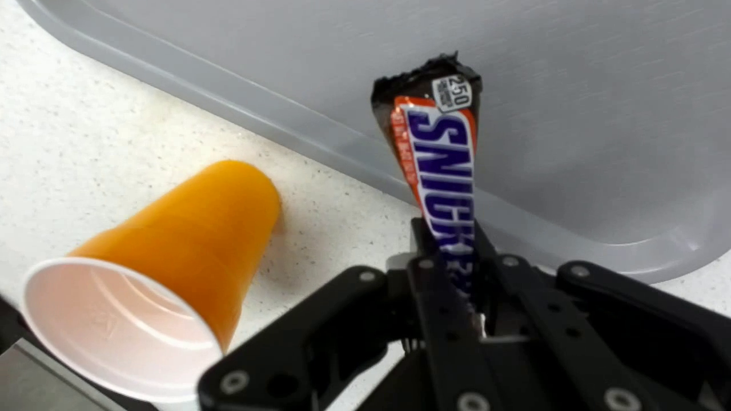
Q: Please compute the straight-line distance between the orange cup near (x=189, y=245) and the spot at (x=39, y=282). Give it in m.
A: 0.060m
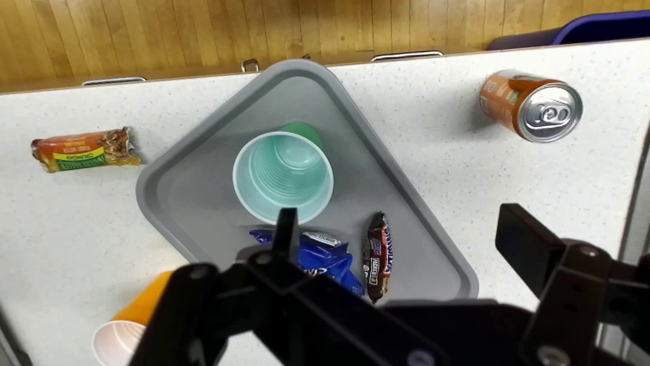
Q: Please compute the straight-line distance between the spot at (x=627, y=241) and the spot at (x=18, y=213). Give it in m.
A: 0.812m
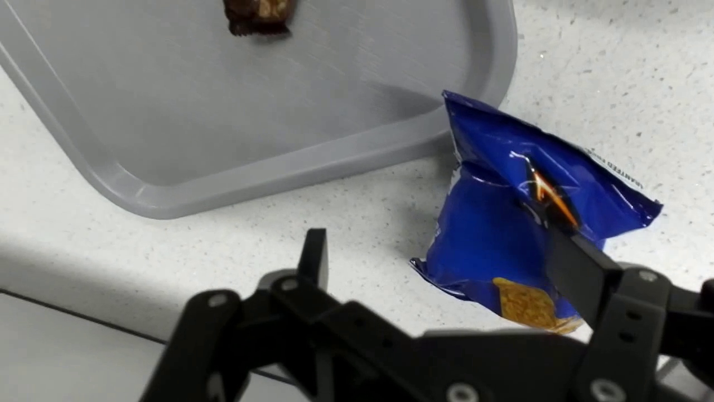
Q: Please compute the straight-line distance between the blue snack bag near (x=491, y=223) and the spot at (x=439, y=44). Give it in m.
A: 0.098m
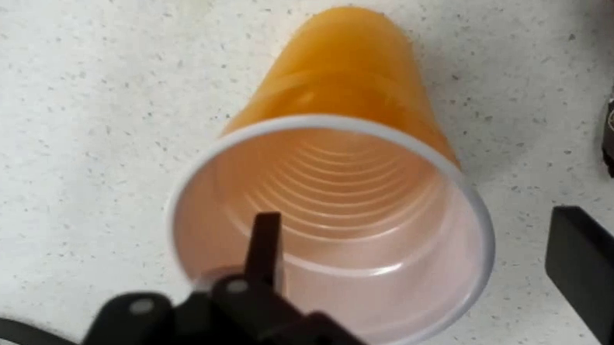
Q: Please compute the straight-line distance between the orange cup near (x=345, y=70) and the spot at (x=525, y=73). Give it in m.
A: 0.116m
